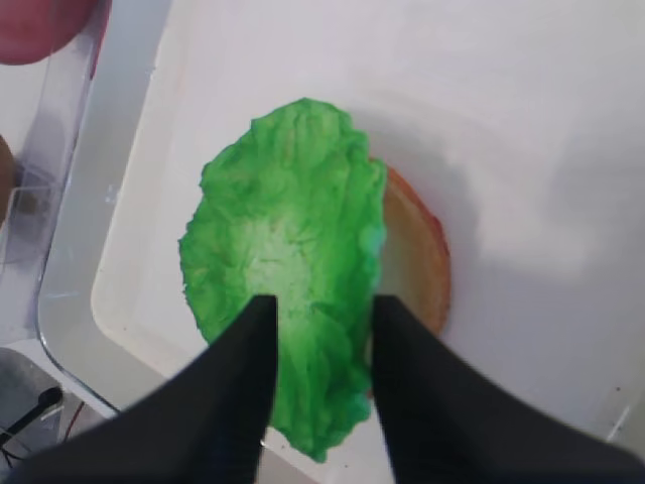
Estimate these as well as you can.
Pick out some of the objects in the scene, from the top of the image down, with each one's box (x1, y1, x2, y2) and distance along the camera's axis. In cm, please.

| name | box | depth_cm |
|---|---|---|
| red round object | [0, 0, 98, 65] | 20.8 |
| white plastic tray | [40, 0, 645, 483] | 17.2 |
| clear plastic container | [0, 1, 110, 345] | 27.1 |
| green lettuce leaf | [179, 99, 386, 462] | 13.5 |
| brown round object | [0, 136, 14, 225] | 26.0 |
| brown round object | [378, 167, 450, 335] | 16.6 |

